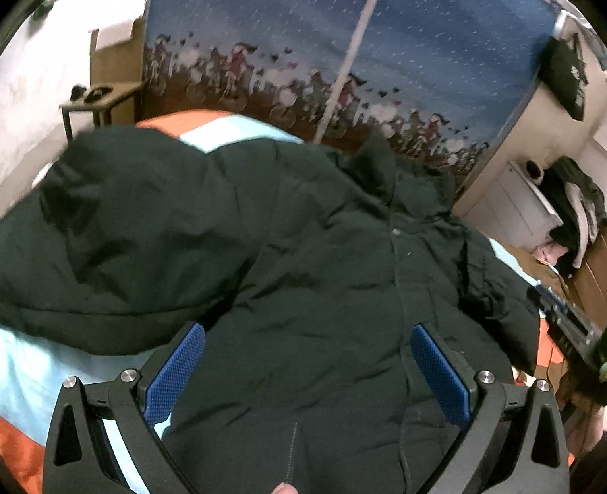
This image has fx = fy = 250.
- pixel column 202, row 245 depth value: 7.6 in
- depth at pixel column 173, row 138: 8.6 in
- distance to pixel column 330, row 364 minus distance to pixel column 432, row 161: -26.6 in
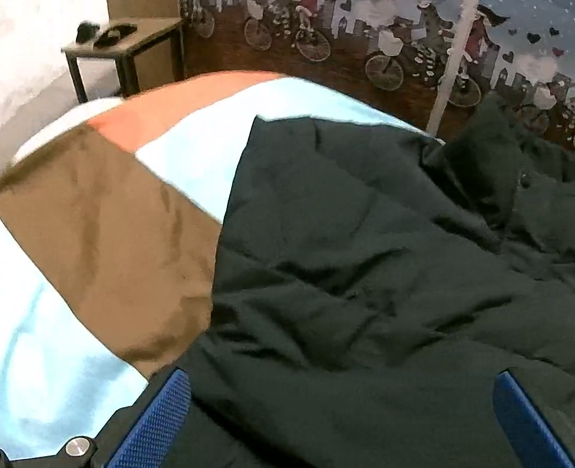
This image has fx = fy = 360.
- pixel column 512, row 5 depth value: 20.6 in
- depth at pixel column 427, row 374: 7.6 in
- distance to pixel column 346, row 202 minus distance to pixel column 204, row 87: -4.3 in
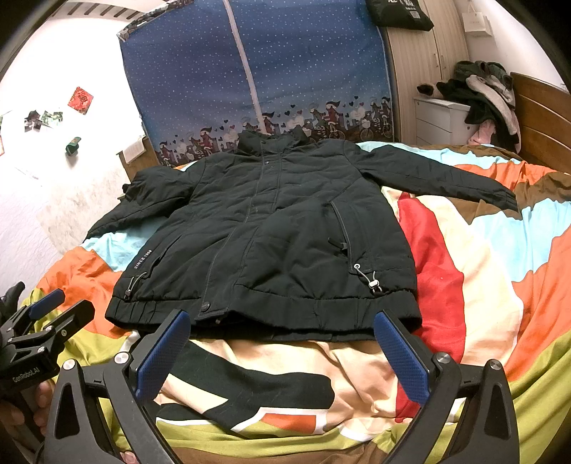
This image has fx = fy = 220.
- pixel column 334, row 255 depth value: 11.9 in
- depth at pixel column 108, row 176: 69.1 in
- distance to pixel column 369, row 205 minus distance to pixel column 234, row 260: 3.2 in
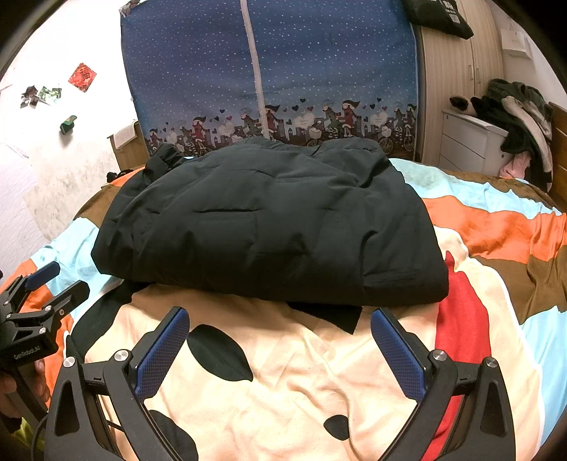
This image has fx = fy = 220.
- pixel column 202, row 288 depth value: 10.1 in
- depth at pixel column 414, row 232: 8.2 in
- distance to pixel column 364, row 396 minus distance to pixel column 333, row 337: -2.3 in
